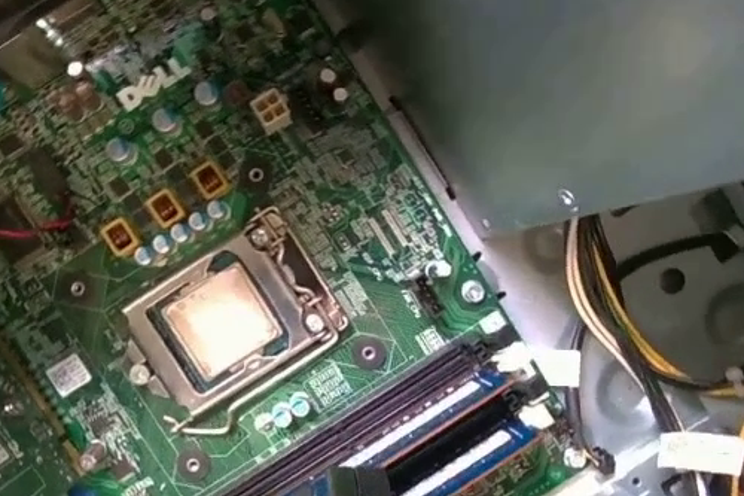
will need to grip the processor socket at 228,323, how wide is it approx. 4.7 centimeters
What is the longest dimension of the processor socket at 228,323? approx. 6.8 centimeters
